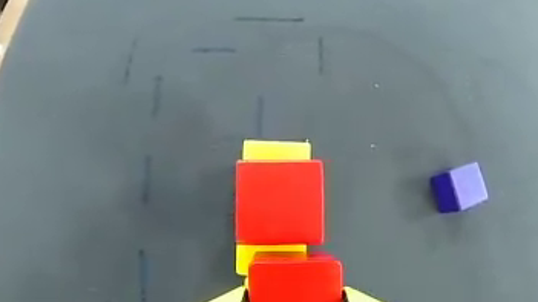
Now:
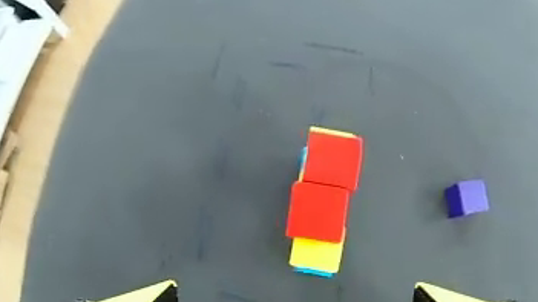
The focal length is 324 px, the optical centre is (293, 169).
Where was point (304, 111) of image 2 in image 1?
[242, 104]
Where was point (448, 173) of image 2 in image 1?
[431, 157]
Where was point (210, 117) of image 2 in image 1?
[129, 130]
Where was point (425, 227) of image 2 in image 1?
[411, 228]
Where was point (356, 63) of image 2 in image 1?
[301, 35]
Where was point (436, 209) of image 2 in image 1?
[423, 203]
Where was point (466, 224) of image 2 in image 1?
[463, 219]
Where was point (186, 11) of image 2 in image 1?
[93, 5]
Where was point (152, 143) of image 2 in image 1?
[69, 173]
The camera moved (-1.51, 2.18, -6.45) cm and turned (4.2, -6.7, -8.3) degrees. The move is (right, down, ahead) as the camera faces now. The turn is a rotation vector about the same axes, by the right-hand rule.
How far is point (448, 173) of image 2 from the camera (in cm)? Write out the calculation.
Match in image 1: (431, 157)
Lens distortion: too large to triangulate
Depth ≈ 29.5 cm
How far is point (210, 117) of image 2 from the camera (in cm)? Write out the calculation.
Match in image 1: (129, 130)
Lens distortion: too large to triangulate
Depth ≈ 31.2 cm
